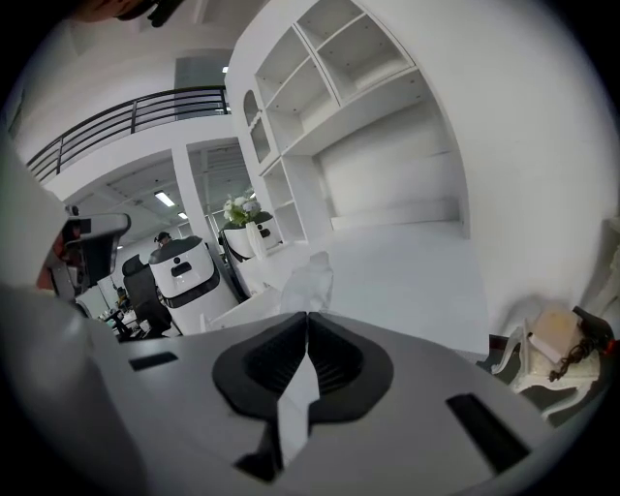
Prompt: Tell me the distance between the camera and the point at (346, 151). I need it in centimeters. A rough figure will do.
Response: 72

Prompt: How far away does the point at (183, 175) sit from the point where this was shot? I need it in centimeters. A rough figure will do.
Response: 141

Prompt: I'd like to know the distance between the point at (362, 166) and the point at (346, 151). I need it in centimeters. A rough figure will do.
Response: 13

Prompt: What distance separates the point at (183, 175) from the point at (412, 135)? I need it in centimeters. A rough figure will do.
Response: 229

Prompt: Which of these two is further from the camera: the point at (412, 135), the point at (202, 303)?
Response: point at (202, 303)

Prompt: Which one's further back, the point at (207, 175) or the point at (426, 285)?
Response: point at (207, 175)

